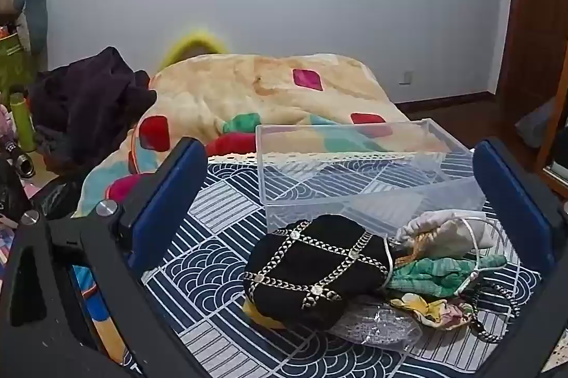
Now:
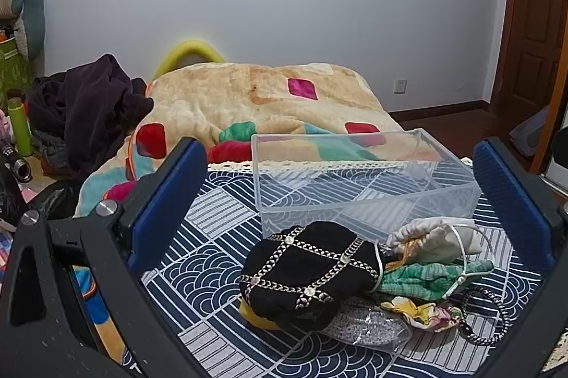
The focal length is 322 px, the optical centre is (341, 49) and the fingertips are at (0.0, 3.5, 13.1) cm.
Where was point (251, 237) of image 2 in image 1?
[256, 231]
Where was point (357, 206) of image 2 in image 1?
[365, 199]
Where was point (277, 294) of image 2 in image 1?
[282, 293]
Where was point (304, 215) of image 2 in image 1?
[311, 209]
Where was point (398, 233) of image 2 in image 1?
[407, 227]
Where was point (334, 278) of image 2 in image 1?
[342, 275]
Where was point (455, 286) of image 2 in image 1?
[467, 282]
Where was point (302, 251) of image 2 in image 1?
[309, 247]
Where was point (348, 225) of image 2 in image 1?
[356, 219]
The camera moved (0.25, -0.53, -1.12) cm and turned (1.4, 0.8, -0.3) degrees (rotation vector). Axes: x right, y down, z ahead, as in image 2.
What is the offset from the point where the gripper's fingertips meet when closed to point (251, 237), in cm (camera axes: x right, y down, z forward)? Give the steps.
In image 1: (256, 231)
Lens distortion: too large to triangulate
Estimated depth ≈ 29.8 cm
Right of the camera ≈ -9.8 cm
Down from the camera ≈ 20.5 cm
Offset = (right, down, depth) - fingertips = (-9.8, 20.5, 29.8) - (0.0, 3.5, 13.1) = (-9.8, 17.0, 16.7) cm
Between the fingers? no
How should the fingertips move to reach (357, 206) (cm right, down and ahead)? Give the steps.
In image 1: (365, 199)
Lens distortion: too large to triangulate
Estimated depth ≈ 28.1 cm
Right of the camera ≈ 1.5 cm
Down from the camera ≈ 15.0 cm
Offset = (right, down, depth) - fingertips = (1.5, 15.0, 28.1) - (0.0, 3.5, 13.1) = (1.5, 11.5, 15.0) cm
Between the fingers? no
